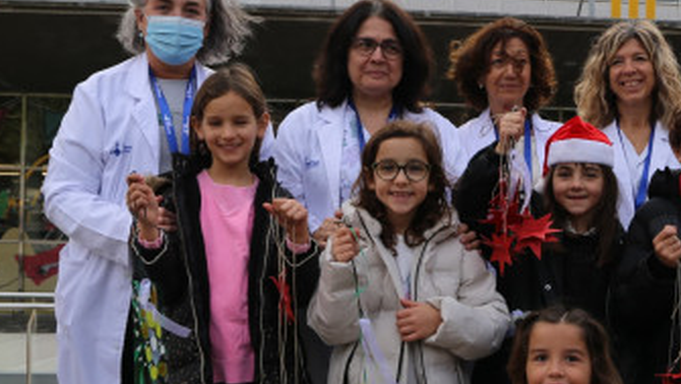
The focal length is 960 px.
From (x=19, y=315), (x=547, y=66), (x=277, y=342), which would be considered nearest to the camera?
(x=277, y=342)

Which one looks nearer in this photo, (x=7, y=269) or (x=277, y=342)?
(x=277, y=342)

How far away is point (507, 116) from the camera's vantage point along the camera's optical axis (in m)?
3.24

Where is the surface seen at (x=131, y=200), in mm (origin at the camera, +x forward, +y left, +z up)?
(2856, 587, -24)

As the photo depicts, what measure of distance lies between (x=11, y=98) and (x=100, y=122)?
14188 millimetres

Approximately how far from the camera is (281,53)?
13.5 m

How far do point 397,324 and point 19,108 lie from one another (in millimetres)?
14862

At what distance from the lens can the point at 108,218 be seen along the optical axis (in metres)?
3.11

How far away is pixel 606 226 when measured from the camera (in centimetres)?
315

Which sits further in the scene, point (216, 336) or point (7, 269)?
point (7, 269)

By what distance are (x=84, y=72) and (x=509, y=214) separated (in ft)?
42.7

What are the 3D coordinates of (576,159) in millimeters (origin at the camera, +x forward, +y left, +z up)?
(3124, -783, 109)

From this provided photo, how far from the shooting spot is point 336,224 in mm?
2942

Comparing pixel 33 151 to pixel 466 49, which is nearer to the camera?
pixel 466 49

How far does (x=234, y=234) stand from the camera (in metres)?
3.07

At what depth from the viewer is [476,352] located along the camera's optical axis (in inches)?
119

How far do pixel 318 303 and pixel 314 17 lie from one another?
31.2 feet

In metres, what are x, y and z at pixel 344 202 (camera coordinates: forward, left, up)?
(3.37, -0.02, -0.04)

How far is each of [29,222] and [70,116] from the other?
14.2m

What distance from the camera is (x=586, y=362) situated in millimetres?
2860

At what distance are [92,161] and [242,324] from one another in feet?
2.53

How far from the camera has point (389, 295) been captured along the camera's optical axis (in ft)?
10.1

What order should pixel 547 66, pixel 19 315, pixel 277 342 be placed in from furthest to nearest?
pixel 19 315
pixel 547 66
pixel 277 342
